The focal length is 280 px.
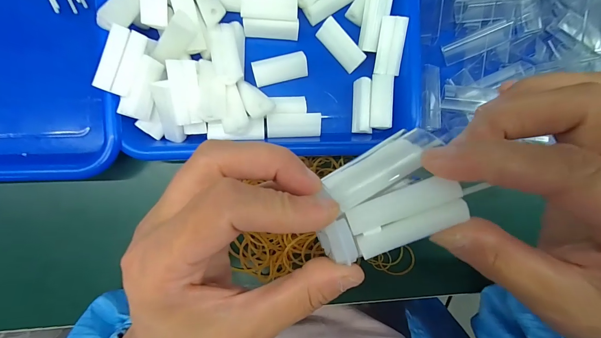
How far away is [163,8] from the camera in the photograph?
217 millimetres

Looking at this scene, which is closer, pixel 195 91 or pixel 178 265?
pixel 178 265

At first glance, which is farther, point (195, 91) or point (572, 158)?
point (195, 91)

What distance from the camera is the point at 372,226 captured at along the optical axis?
117 mm

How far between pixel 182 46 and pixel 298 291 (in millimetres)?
193

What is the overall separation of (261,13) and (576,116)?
0.700ft

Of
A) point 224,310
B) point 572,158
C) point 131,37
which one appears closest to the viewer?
point 572,158

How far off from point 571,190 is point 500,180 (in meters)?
0.02

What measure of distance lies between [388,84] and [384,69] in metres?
0.01

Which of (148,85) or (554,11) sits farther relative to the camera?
(554,11)

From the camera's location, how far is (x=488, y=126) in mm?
107

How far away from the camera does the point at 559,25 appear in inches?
9.84

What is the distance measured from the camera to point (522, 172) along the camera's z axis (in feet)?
0.30

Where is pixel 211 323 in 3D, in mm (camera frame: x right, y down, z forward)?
(-36, 62, 115)

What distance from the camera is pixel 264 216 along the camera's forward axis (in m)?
0.10

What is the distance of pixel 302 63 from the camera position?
24.2cm

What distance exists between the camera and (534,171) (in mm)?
90

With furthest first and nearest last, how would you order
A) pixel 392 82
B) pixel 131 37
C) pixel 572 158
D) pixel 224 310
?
pixel 392 82 > pixel 131 37 > pixel 224 310 > pixel 572 158

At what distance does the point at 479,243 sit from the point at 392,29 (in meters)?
0.19

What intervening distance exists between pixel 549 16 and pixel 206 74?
1.014 feet

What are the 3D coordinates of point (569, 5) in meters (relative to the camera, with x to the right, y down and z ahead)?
(0.233, -0.142, 0.243)

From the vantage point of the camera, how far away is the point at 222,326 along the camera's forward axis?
0.12 metres

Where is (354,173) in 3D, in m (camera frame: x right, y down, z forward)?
(0.025, 0.002, 0.129)
